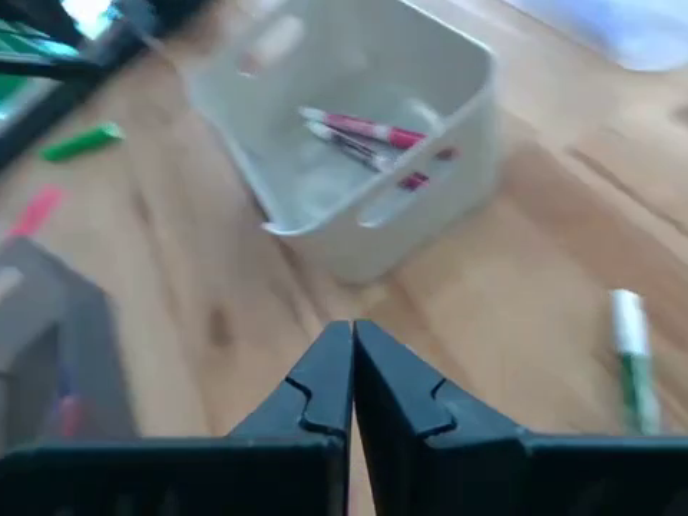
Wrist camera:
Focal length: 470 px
Compared with the spot at pixel column 162, row 80, is the spot at pixel column 569, row 330 farther from the camera? Answer: No
Guess how far the spot at pixel column 49, row 413 is from the lens. Answer: 0.344 m
For the log: distance between the spot at pixel column 569, row 330 and the spot at pixel column 241, row 231? Answer: 0.231 m
depth from camera for the spot at pixel column 475, row 291 Answer: 0.259 m
What distance is the spot at pixel column 132, row 277 from the camera at? Answer: 0.384 m
Does the spot at pixel column 241, row 231 or the spot at pixel column 380, row 463 sit farther from the camera? Answer: The spot at pixel column 241, row 231
Please compute the straight-line distance between the spot at pixel column 162, row 80 and the spot at pixel column 132, row 277. Answer: 0.262 m
